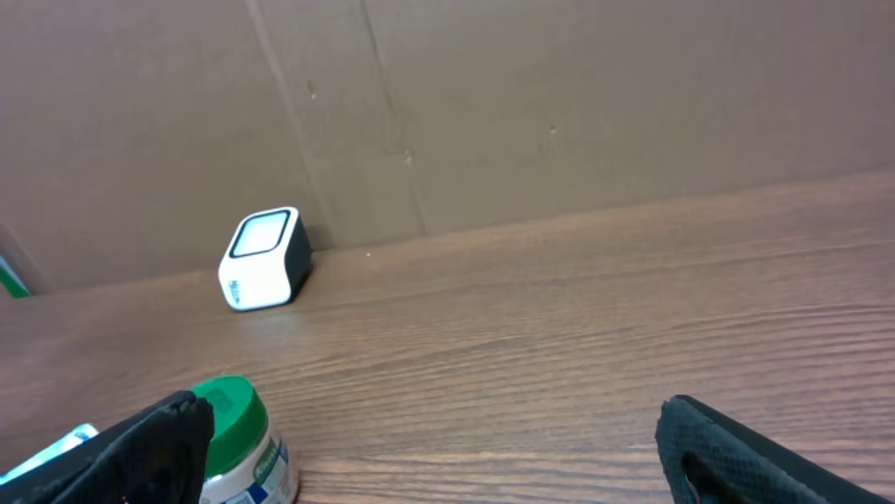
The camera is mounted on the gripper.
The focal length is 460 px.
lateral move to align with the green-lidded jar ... 114 mm left
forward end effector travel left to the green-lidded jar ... 114 mm
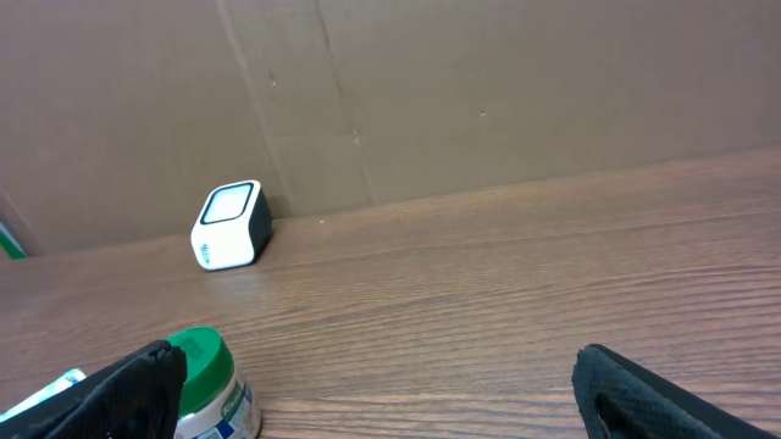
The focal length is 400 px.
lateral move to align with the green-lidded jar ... 114 mm left
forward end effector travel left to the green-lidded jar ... 113 mm
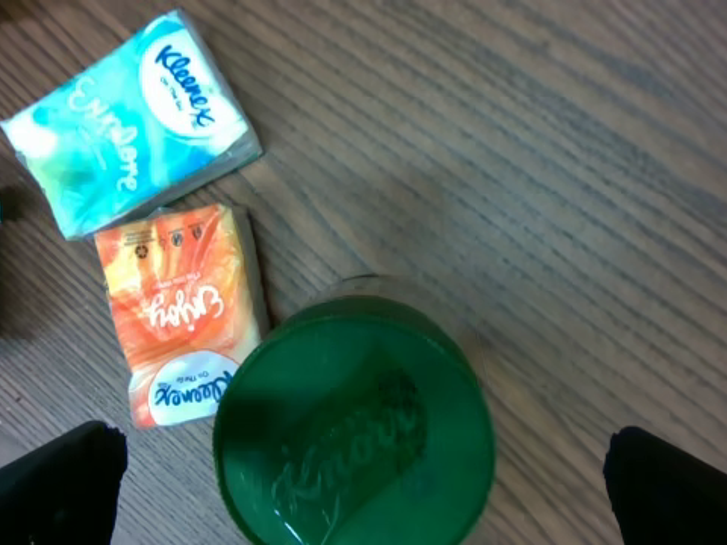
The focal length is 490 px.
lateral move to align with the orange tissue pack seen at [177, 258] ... 70 mm left
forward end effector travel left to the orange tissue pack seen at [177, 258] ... 87 mm
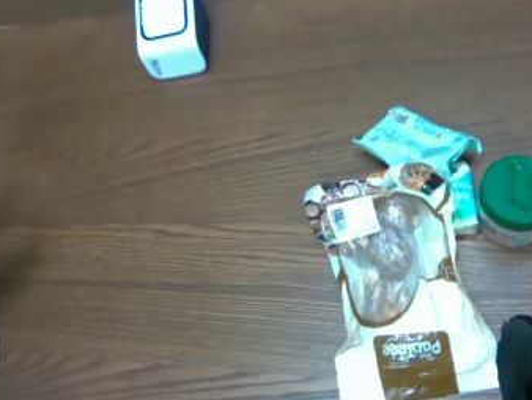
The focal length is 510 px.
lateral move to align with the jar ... 235 mm right
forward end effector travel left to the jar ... 331 mm
